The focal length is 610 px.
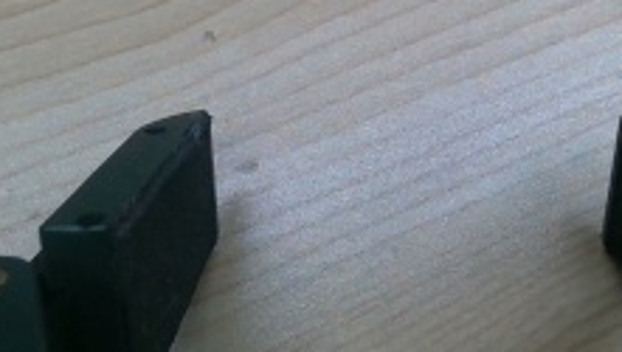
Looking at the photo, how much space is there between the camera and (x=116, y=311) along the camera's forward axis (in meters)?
0.066

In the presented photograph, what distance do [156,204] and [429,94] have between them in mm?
64

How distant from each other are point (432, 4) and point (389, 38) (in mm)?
13

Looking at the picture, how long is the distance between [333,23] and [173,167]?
0.203 feet

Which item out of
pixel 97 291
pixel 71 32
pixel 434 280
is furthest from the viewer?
pixel 71 32

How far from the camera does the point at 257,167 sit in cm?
11.4

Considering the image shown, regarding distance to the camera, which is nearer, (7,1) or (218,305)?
(218,305)

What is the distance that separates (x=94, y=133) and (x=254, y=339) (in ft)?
0.164

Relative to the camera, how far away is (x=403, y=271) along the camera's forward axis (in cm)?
10.4

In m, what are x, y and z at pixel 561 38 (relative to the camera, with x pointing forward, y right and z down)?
(0.121, 0.052, -0.029)

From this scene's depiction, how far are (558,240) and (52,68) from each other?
0.103 metres

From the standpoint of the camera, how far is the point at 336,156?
11.3 cm

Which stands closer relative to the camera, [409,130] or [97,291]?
[97,291]

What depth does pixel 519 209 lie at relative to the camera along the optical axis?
0.107 meters

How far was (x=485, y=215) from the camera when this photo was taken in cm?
10.7

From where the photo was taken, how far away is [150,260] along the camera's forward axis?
7.1 centimetres

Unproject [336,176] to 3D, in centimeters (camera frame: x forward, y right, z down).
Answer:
(11.2, 0.5, 0.0)

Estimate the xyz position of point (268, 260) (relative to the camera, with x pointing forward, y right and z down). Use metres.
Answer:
(0.106, -0.007, 0.014)

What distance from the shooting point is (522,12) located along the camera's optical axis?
125 millimetres

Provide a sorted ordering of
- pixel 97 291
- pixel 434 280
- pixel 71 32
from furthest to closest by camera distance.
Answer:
pixel 71 32
pixel 434 280
pixel 97 291

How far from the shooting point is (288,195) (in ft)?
0.363
